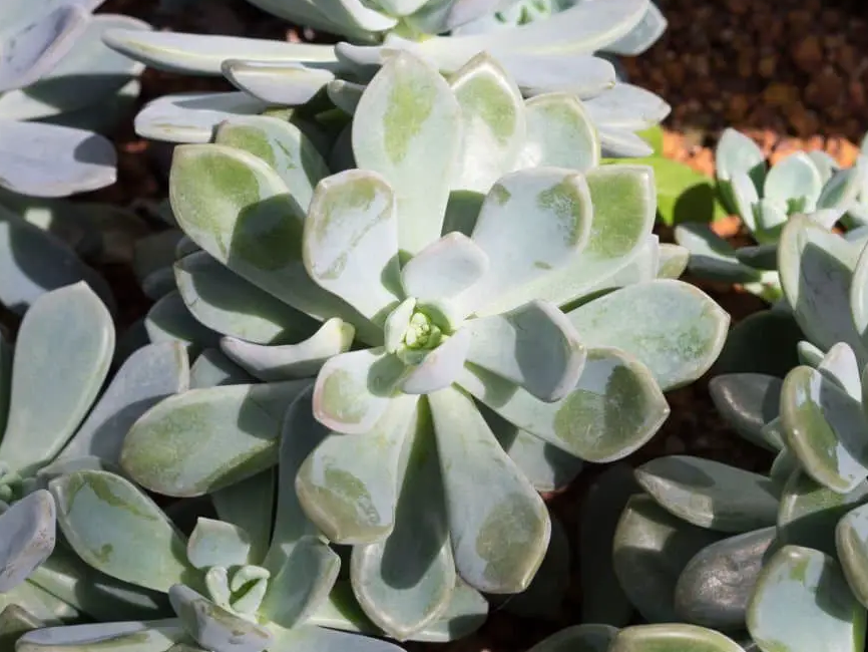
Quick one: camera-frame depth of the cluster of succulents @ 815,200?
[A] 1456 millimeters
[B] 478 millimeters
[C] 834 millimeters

[B]

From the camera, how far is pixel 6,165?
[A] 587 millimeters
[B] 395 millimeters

[B]

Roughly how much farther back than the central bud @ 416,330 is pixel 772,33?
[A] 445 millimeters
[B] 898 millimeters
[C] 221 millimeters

[C]

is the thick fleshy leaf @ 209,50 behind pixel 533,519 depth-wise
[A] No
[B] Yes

[B]

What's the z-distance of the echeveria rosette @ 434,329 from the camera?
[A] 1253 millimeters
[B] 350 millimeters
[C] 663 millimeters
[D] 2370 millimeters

[B]

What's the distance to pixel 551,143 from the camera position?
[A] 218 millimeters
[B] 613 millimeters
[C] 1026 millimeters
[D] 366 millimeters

[D]

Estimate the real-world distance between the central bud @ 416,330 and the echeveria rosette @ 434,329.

4 millimeters

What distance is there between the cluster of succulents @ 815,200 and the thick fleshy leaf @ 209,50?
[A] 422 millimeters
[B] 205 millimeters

[B]

